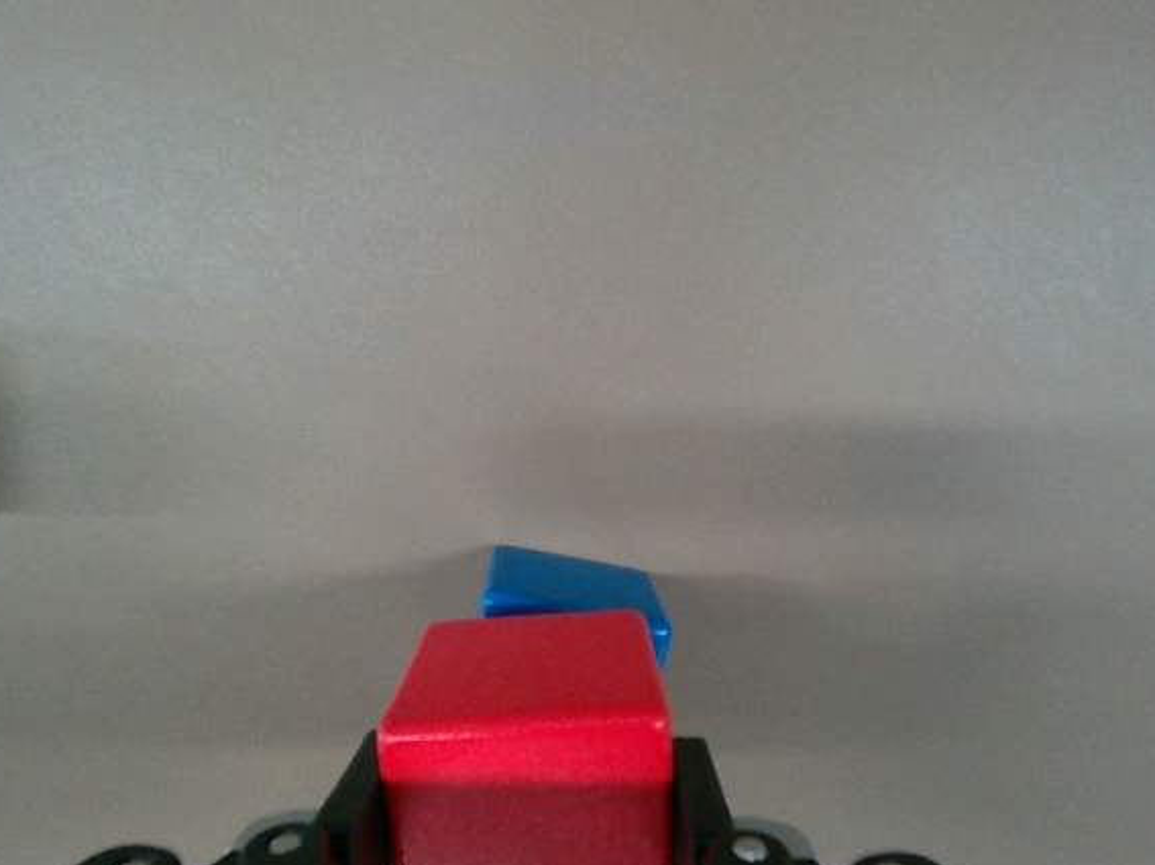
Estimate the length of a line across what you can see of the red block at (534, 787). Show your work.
True size: about 5.0 cm
Opposite edges: (388, 797), (672, 779)
Size in the image = sqrt((672 - 388)^2 + (797 - 779)^2) = 285 px
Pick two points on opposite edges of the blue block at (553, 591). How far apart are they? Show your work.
True size: about 5.3 cm
Opposite edges: (488, 574), (671, 624)
Size in the image = sqrt((671 - 488)^2 + (624 - 574)^2) = 190 px
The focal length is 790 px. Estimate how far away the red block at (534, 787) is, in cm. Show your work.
Depth = focal length * true size / size in the image = 790 * 5.0 / 285 = 13.9 cm
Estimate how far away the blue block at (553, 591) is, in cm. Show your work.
Depth = focal length * true size / size in the image = 790 * 5.3 / 190 = 22.0 cm
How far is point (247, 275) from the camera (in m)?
0.228
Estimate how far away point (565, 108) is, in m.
0.224
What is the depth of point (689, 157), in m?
0.228
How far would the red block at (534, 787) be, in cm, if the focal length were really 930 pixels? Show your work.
Depth = focal length * true size / size in the image = 930 * 5.0 / 285 = 16.3 cm
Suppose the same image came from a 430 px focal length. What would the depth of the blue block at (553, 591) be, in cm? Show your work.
Depth = focal length * true size / size in the image = 430 * 5.3 / 190 = 12.0 cm
